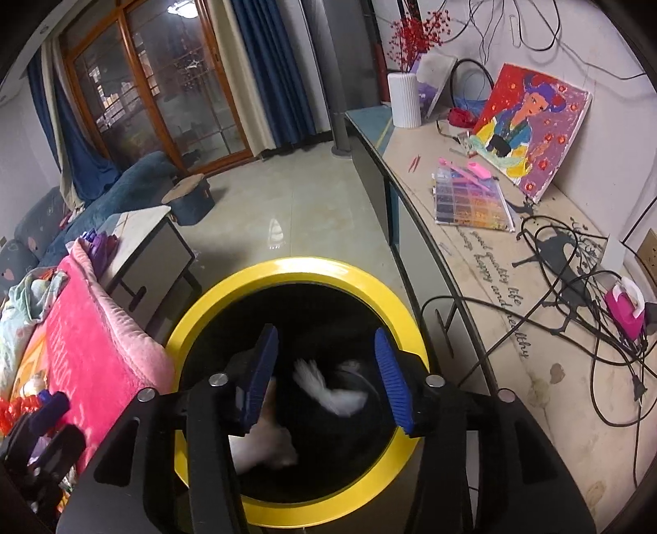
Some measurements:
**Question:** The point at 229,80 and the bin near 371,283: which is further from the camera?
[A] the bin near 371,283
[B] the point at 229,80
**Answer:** [B] the point at 229,80

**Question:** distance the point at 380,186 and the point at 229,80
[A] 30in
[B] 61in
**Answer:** [B] 61in

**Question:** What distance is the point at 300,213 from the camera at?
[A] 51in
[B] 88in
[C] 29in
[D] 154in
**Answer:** [A] 51in

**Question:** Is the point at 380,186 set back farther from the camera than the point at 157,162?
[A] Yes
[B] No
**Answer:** [B] No

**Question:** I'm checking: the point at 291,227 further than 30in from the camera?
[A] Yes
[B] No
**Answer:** [A] Yes

